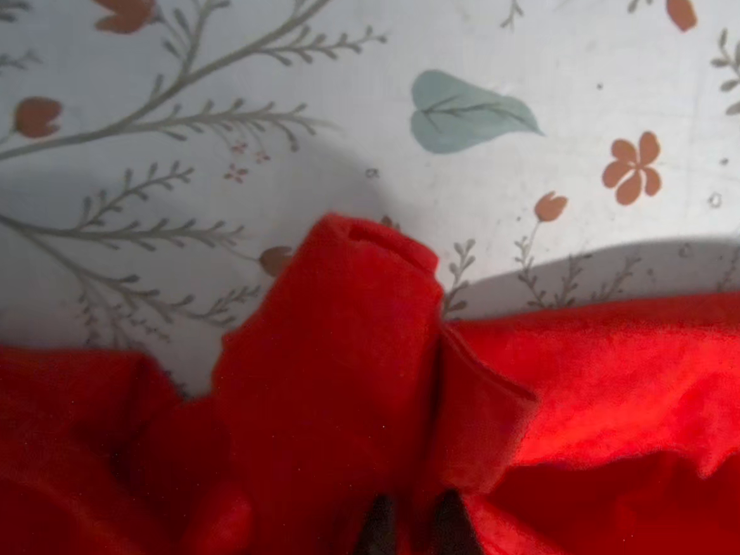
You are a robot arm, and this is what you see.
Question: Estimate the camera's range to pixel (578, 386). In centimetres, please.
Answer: Roughly 9.7 centimetres from the viewpoint.

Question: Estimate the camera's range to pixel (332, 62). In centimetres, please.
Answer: Roughly 10.2 centimetres from the viewpoint.

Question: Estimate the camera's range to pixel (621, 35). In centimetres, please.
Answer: Roughly 9.8 centimetres from the viewpoint.

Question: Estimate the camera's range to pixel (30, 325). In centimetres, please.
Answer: Roughly 11.4 centimetres from the viewpoint.

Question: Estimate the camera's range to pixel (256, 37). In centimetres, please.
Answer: Roughly 10.2 centimetres from the viewpoint.

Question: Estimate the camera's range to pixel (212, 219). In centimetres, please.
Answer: Roughly 10.9 centimetres from the viewpoint.

